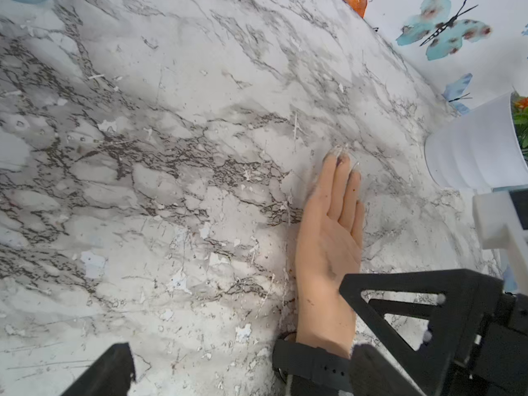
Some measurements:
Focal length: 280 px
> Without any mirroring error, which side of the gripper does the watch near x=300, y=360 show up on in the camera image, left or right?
Right
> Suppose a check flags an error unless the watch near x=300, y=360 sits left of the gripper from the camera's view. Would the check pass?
No
